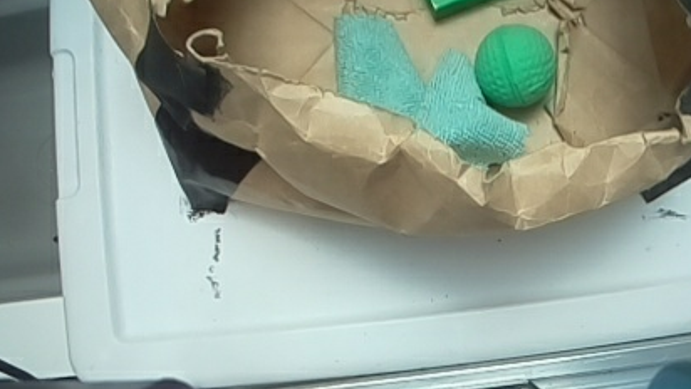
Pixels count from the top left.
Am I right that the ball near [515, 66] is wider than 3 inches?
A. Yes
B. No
B. No
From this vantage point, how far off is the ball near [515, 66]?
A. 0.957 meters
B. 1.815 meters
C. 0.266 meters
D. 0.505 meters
C. 0.266 meters
